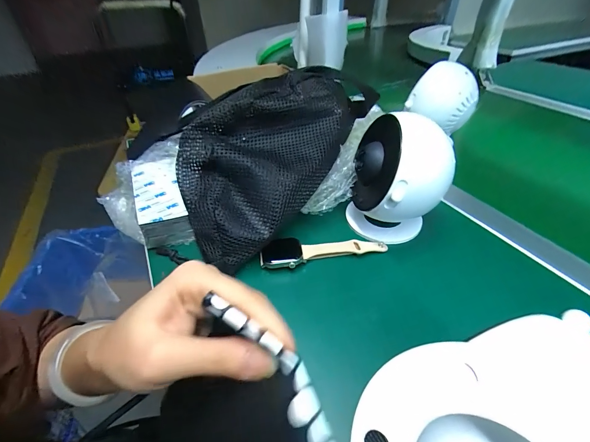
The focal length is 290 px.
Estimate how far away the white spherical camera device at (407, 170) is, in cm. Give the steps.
Opposite edges: (400, 111), (400, 243)
Physical size ≈ 13.4 cm
Size in pixels = 243 - 111 = 132 px
Distance from the camera = focal length × physical size / size in pixels = 290 × 13.4 / 132 = 29.4 cm
